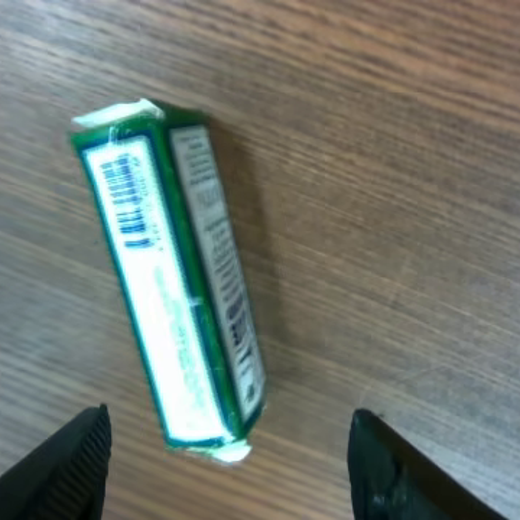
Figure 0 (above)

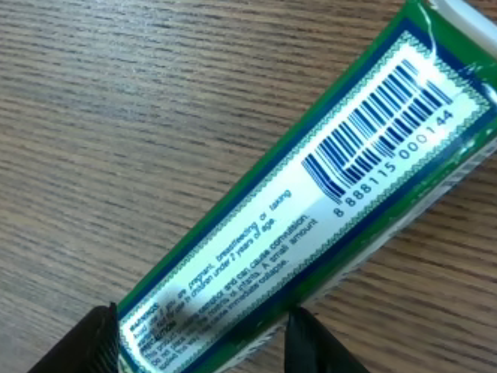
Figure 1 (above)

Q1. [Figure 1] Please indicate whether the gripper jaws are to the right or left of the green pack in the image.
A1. left

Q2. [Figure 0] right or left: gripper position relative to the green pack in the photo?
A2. right

